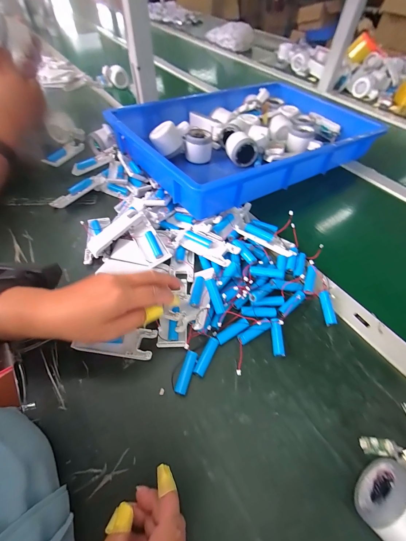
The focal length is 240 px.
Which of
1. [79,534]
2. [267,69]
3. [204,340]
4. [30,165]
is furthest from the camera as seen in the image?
[267,69]

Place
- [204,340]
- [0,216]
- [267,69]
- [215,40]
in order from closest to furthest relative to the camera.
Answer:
1. [204,340]
2. [0,216]
3. [267,69]
4. [215,40]

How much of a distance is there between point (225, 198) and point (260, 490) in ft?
1.237

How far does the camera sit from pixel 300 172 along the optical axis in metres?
0.468

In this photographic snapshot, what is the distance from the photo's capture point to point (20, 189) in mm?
495

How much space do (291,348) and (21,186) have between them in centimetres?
59.7

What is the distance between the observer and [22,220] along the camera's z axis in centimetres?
45.7

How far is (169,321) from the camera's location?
33.0cm

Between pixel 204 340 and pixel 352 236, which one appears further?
pixel 352 236

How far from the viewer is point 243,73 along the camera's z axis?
61.40 inches

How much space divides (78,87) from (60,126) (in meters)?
0.419

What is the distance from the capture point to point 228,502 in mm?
235

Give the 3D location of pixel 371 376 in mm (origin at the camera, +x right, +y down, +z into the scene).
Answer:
(215, 136, 306)

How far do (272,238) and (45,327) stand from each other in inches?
13.83

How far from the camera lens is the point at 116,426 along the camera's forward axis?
0.903 ft

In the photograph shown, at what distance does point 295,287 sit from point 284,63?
1113mm

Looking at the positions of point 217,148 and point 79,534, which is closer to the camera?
point 79,534

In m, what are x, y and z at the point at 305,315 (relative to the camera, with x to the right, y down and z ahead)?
(0.153, 0.068, 0.358)

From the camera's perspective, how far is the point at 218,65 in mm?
1546

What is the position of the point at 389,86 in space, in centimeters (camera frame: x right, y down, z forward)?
(64.9, -64.1, 83.5)

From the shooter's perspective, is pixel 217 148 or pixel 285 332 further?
pixel 217 148

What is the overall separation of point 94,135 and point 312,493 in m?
0.703

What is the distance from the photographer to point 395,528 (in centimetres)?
19.5
